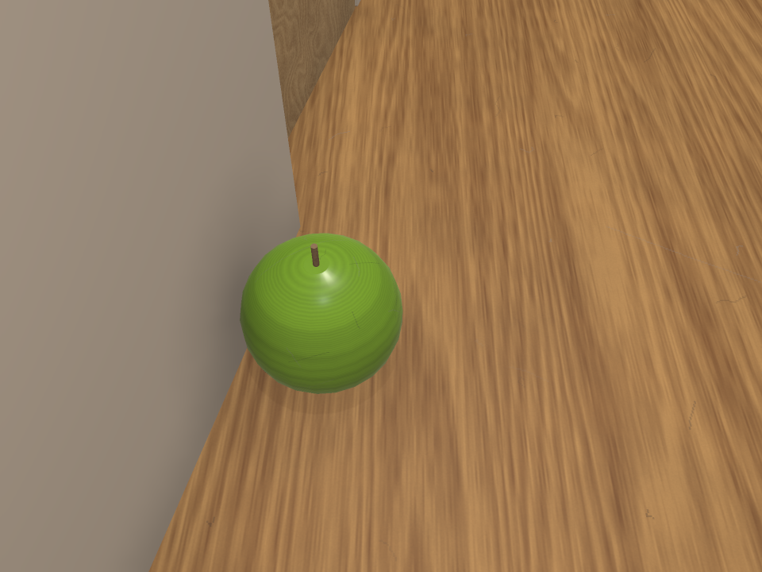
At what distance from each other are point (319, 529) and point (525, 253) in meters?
0.165

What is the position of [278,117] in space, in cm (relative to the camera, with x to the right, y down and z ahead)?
(-4.4, -7.1, 28.4)

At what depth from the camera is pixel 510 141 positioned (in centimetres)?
38.7

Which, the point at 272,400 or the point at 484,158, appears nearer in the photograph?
the point at 272,400

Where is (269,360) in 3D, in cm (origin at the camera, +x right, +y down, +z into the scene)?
(-4.2, 2.8, 25.1)

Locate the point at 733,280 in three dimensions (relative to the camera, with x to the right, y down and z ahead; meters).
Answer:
(0.169, -0.002, 0.321)

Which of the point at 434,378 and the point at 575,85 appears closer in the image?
the point at 434,378

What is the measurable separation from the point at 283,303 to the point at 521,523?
0.120m

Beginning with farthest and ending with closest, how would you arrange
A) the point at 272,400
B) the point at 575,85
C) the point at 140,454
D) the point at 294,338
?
the point at 575,85, the point at 272,400, the point at 294,338, the point at 140,454

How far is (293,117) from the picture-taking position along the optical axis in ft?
1.216

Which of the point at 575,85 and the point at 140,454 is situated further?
the point at 575,85

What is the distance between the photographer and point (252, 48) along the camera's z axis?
0.802ft

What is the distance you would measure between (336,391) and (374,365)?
19mm

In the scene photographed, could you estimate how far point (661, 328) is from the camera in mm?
304

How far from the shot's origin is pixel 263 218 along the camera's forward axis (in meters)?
0.289

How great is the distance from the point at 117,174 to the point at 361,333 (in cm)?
10.5

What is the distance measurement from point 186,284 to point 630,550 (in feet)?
0.604

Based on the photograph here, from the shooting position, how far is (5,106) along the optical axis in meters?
0.132

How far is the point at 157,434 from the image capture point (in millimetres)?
225

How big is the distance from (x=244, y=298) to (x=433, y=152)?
0.168 metres

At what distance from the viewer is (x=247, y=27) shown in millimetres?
236

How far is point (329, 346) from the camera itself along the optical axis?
24.2 centimetres

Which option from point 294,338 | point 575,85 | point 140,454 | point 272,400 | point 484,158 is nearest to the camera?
point 140,454
